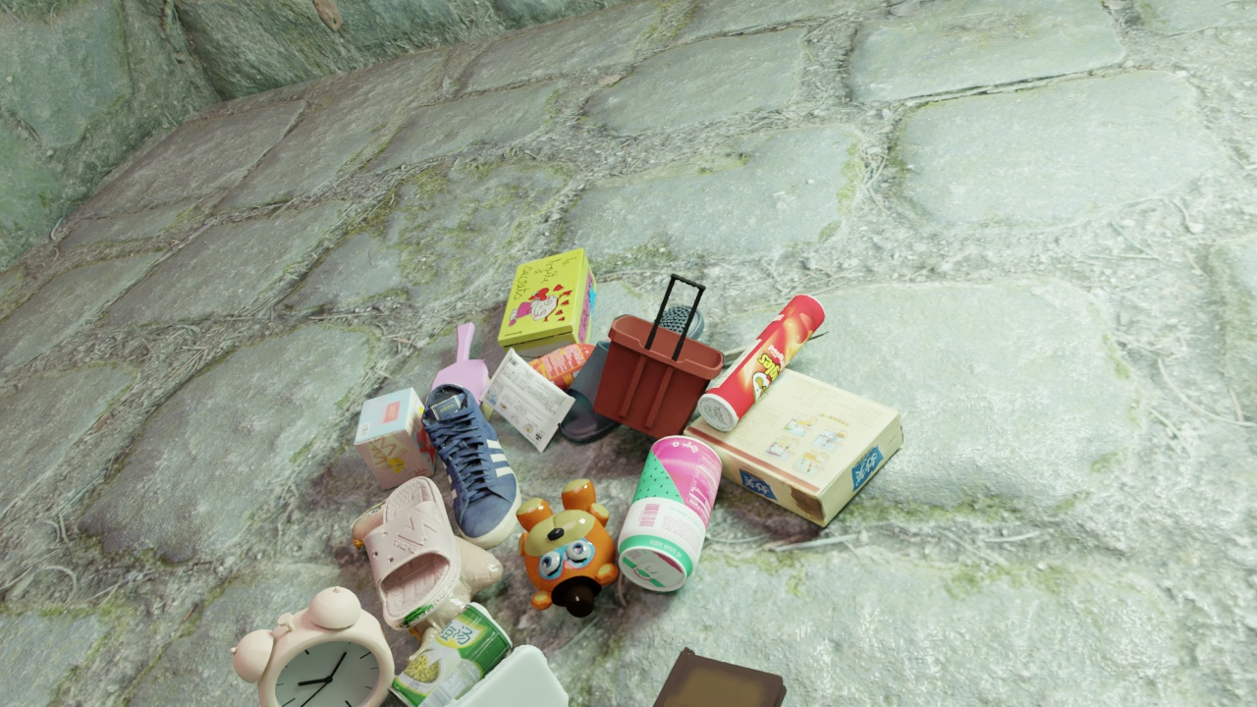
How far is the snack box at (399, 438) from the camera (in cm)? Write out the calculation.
Opposite edges: (379, 396), (404, 482)
True span parallel to the image plane ~ 12.5 cm
Apparent span = sqrt((404 - 379)**2 + (482 - 396)**2) = 90 px
Focal length ~ 900 px
Depth = focal length * true span / apparent span = 900 * 12.5 / 90 = 125.0 cm
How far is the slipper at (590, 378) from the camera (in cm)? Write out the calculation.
Opposite edges: (684, 304), (564, 438)
True span parallel to the image plane ~ 24.8 cm
Apparent span = sqrt((684 - 564)**2 + (438 - 304)**2) = 180 px
Depth = focal length * true span / apparent span = 900 * 24.8 / 180 = 124.0 cm
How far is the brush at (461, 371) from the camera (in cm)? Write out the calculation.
Opposite edges: (467, 322), (488, 419)
True span parallel to the image plane ~ 15.1 cm
Apparent span = sqrt((488 - 467)**2 + (419 - 322)**2) = 99 px
Depth = focal length * true span / apparent span = 900 * 15.1 / 99 = 137.3 cm
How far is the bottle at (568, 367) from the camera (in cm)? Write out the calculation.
Opposite edges: (541, 374), (608, 343)
True span parallel to the image plane ~ 10.7 cm
Apparent span = sqrt((608 - 541)**2 + (374 - 343)**2) = 74 px
Depth = focal length * true span / apparent span = 900 * 10.7 / 74 = 130.1 cm
